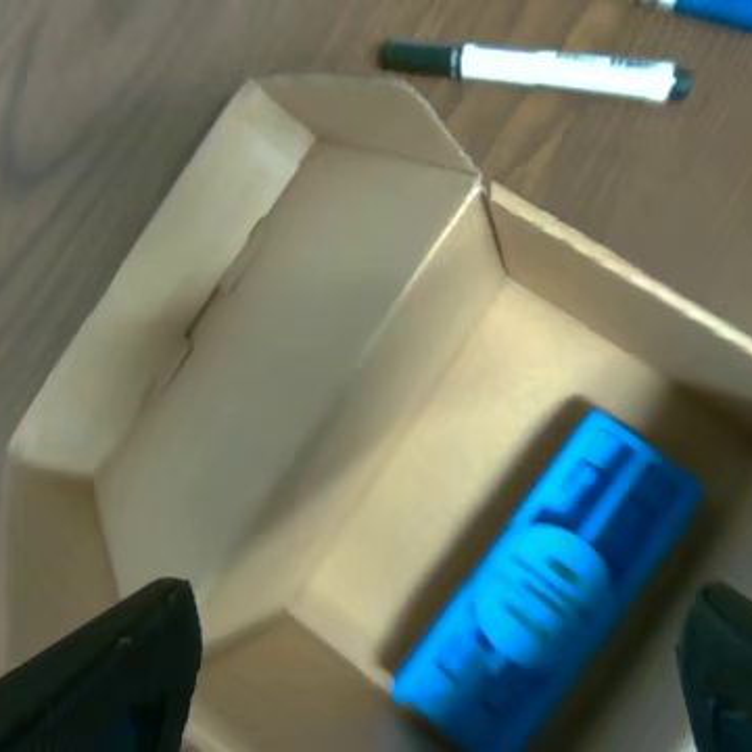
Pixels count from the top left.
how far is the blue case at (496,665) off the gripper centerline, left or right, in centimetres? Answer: The left-right offset of the blue case at (496,665) with respect to the end effector is 2.5cm to the right.
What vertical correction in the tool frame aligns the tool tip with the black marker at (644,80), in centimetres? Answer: In the tool frame, the vertical correction needed to align with the black marker at (644,80) is 5.9cm up.
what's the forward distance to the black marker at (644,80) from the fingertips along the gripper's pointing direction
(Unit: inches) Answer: The black marker at (644,80) lies ahead of the gripper tips, along the gripper axis, by 9.7in.
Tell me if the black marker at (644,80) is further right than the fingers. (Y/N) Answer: Y.
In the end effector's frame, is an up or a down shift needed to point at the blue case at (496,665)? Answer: For pointing at the blue case at (496,665), the required vertical shift in the gripper's frame is down.
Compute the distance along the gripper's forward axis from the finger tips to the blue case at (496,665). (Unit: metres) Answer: Only counting the approach direction, the blue case at (496,665) is forward of the fingertip plane by 0.117m.
